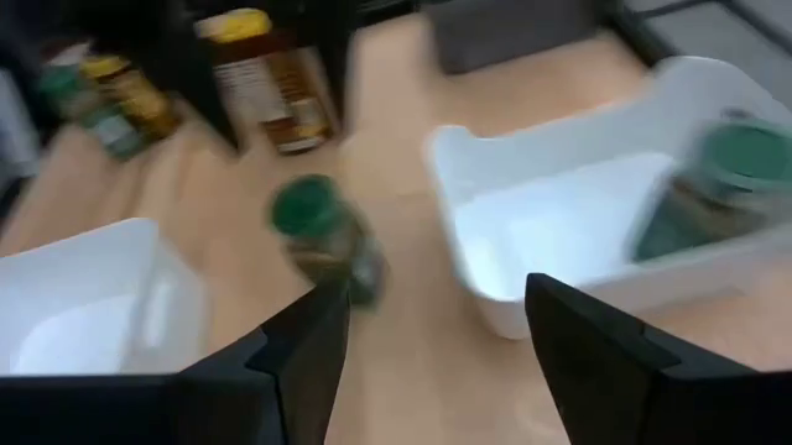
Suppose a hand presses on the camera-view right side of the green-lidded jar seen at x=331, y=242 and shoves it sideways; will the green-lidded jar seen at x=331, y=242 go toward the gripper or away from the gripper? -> away from the gripper
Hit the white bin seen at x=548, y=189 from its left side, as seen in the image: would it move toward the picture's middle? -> no
